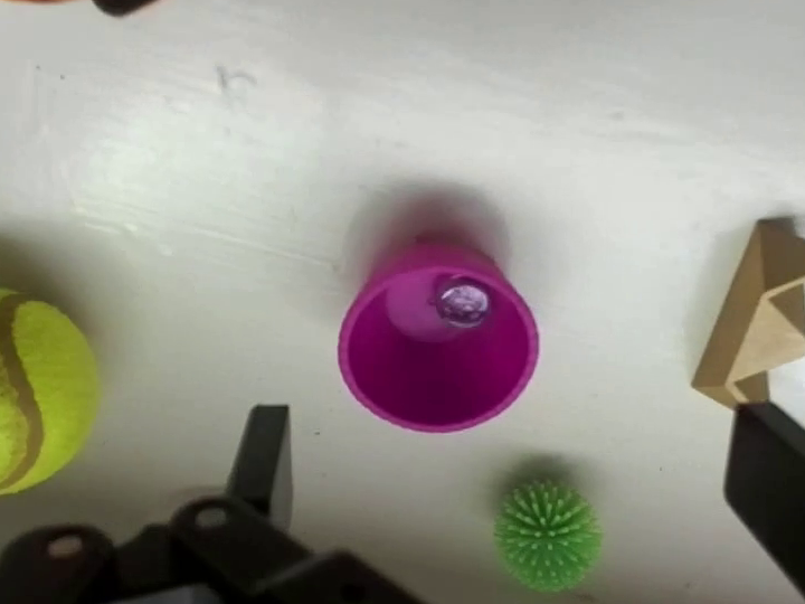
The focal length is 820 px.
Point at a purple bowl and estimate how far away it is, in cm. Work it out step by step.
Pixel: (437, 345)
Edges: (389, 420), (492, 262)
Size in the image = sqrt((492 - 389)**2 + (420 - 262)**2) = 189 px
Actual size ~ 5.9 cm
Depth = focal length * actual size / size in the image = 820 * 5.9 / 189 = 25.6 cm
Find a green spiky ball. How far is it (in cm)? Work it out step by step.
Pixel: (547, 527)
Edges: (530, 588), (564, 486)
Size in the image = sqrt((564 - 530)**2 + (588 - 486)**2) = 108 px
Actual size ~ 3.9 cm
Depth = focal length * actual size / size in the image = 820 * 3.9 / 108 = 29.6 cm
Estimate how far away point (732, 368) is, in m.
0.260
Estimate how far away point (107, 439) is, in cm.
30.8
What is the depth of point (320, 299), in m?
0.273
